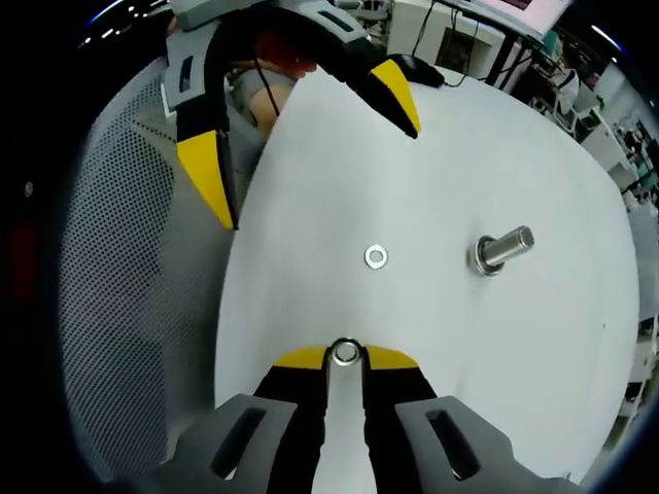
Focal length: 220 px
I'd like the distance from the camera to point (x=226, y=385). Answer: 14.7 centimeters
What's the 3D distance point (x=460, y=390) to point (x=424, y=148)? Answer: 24.5 centimeters
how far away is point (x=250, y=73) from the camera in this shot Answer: 54.3 centimeters
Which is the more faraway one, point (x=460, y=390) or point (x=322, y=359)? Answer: Point (x=460, y=390)
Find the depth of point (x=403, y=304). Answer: 16.5 centimeters
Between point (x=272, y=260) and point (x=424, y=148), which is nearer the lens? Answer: Point (x=272, y=260)
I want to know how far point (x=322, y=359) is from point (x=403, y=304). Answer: 9.6 centimeters
